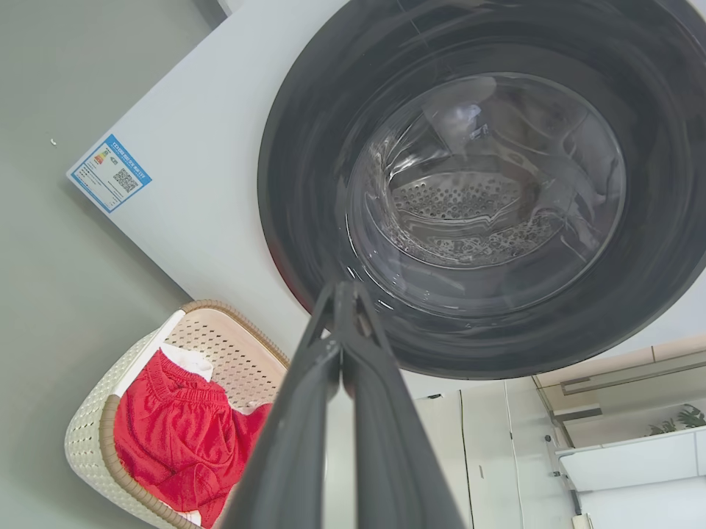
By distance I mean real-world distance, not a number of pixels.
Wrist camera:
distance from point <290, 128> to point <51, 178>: 0.379 m.
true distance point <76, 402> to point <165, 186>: 0.296 m.
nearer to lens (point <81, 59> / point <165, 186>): Point <165, 186>.
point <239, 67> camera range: 0.379 m.
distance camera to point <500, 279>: 0.499 m.
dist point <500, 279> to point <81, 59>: 0.779 m.
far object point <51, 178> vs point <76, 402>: Point <51, 178>.
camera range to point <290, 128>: 0.379 m.
